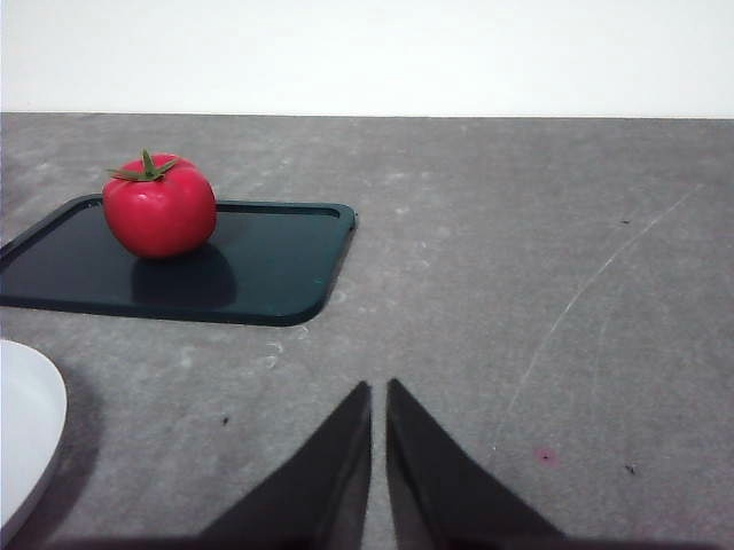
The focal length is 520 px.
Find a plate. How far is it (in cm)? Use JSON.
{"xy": [24, 424], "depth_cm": 26.1}
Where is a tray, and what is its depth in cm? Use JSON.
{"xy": [276, 268], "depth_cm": 38.0}
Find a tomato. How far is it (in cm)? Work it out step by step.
Location: (159, 205)
Opposite edges: (114, 235), (204, 176)
Size in pixels = √((204 − 114)² + (235 − 176)²) = 108 px
True size ≈ 7.5 cm
Distance from the camera = focal length × true size ÷ size in pixels = 520 × 7.5 ÷ 108 = 36.1 cm
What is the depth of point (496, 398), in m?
0.274
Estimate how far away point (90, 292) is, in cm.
36.0
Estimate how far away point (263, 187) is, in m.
0.514
